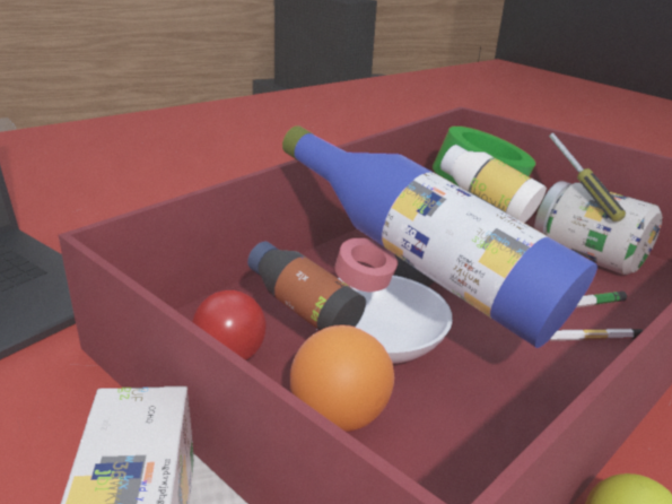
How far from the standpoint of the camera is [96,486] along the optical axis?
34.3 cm

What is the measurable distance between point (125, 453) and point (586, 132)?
110.5 cm

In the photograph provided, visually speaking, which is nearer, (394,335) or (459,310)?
(394,335)

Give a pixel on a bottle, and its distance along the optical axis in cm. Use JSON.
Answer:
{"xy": [453, 236], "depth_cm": 49.3}

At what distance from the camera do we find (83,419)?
0.49 m

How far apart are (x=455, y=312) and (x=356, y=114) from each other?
72.3 centimetres

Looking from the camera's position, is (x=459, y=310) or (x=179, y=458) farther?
(x=459, y=310)

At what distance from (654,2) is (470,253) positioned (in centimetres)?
125.0

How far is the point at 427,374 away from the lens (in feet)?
1.84

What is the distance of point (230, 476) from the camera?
430 millimetres

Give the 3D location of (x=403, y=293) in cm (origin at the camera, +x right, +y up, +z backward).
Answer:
(6.8, -4.2, -63.4)

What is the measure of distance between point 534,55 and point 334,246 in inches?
47.09

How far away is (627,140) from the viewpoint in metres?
1.19

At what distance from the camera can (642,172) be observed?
0.76m

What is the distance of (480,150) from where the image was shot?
28.53 inches

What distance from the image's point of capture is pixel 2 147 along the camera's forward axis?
1.04m

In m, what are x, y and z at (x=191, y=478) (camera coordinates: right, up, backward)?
(-0.104, -0.163, -0.437)
